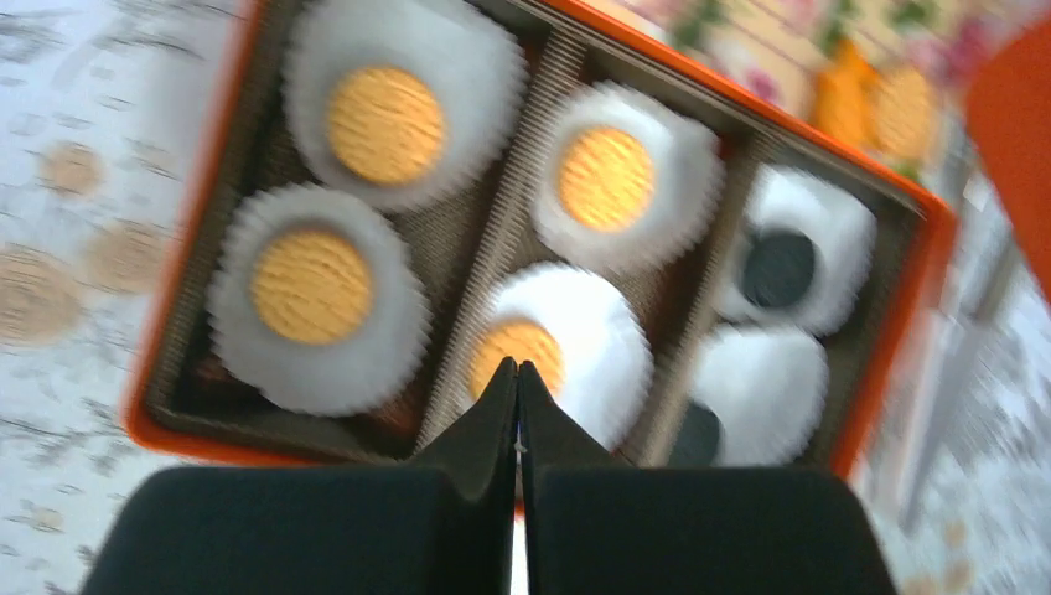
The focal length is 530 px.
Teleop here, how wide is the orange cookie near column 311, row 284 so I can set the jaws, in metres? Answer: 0.048 metres
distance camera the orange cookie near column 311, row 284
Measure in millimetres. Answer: 226 millimetres
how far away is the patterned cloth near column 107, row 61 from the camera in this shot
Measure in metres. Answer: 0.205 metres
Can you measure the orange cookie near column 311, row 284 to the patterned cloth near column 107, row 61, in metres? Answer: 0.114 metres
